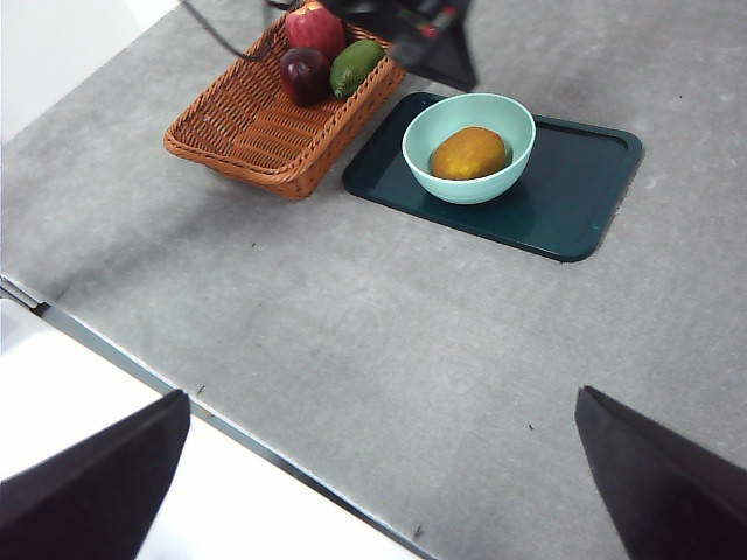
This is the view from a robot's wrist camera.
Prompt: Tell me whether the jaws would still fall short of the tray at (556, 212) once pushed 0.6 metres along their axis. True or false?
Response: False.

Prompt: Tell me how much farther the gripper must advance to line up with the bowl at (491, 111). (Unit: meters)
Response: Approximately 0.427 metres.

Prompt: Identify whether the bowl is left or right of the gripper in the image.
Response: Right.

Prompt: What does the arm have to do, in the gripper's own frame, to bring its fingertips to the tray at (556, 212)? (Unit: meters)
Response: 0.158 metres to the right; 0.046 metres down; 0.366 metres forward.

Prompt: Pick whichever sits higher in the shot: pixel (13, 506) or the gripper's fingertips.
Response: The gripper's fingertips.

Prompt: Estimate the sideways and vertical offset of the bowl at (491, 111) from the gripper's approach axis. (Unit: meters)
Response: 0.105 metres to the right; 0.039 metres up.

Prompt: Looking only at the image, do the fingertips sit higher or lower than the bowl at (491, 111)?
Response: Lower.

